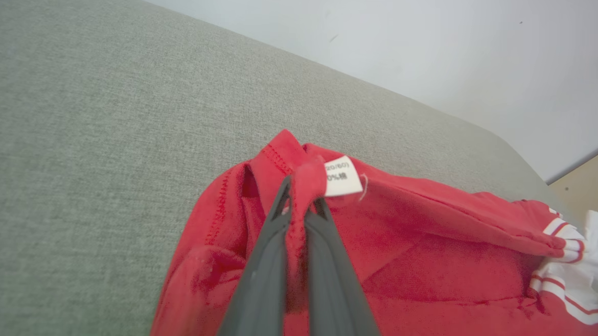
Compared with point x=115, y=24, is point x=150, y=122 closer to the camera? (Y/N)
Y
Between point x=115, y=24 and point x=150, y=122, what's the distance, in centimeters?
Looks like 12.6 cm.
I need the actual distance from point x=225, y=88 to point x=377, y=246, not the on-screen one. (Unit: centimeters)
Straight line: 17.0 cm.
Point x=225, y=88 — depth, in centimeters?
Maybe 20.8 cm.
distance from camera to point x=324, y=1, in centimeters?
I'd say 46.0 cm.
